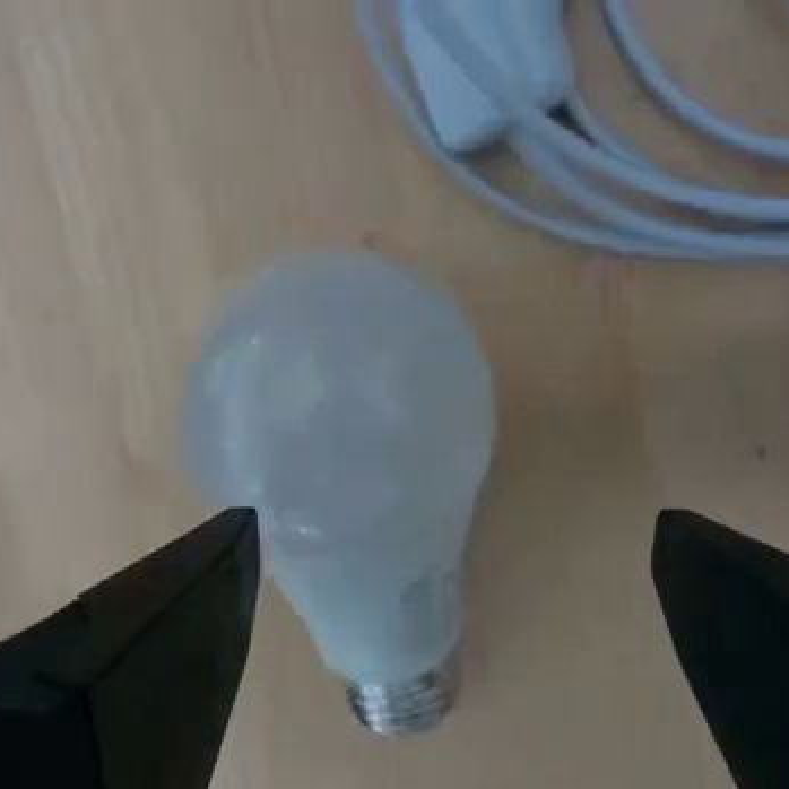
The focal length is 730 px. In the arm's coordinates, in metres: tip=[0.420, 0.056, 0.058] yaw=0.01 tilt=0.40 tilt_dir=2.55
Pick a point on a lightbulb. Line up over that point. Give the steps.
Lightbulb: pixel (340, 394)
Spot straight below the gripper: (523, 456)
Offset right in the picture ~ -0.033 m
Offset up in the picture ~ 0.016 m
Picture right, in the arm's axes = (cos(yaw), sin(yaw)) = (cos(0.01), sin(0.01)) = (1.000, 0.010)
Picture up, in the arm's axes = (-sin(yaw), cos(yaw)) = (-0.010, 1.000)
Move = offset right * picture right + offset up * picture up = -0.033 * (1.000, 0.010) + 0.016 * (-0.010, 1.000) = (-0.033, 0.016) m
Goal = tip + move = (0.420, 0.056) + (-0.033, 0.016) = (0.387, 0.072) m
Distance to move = sqrt((-0.033)**2 + 0.016**2) = 0.037 m
Lined up already (within 0.02 m)? 0.037 >= 0.02, so no
